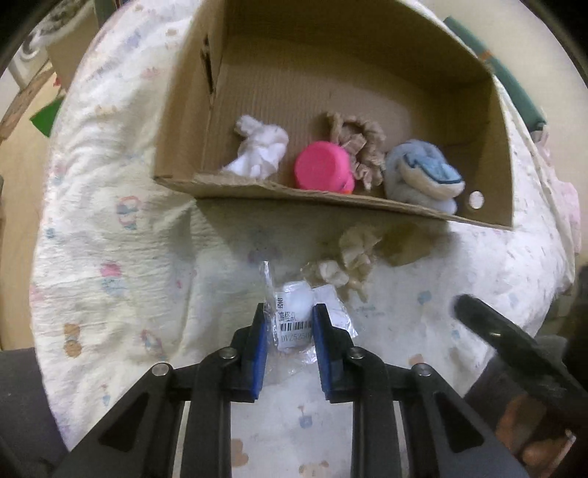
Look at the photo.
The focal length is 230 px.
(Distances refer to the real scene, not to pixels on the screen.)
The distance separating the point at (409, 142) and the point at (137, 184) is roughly twenty-five centimetres.
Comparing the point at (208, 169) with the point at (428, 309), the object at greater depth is the point at (428, 309).
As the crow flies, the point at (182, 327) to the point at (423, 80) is thirty-five centimetres.
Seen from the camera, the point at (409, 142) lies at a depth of nineteen centimetres.
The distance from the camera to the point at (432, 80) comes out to eighteen centimetres.
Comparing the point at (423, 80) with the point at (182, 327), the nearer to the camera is the point at (182, 327).
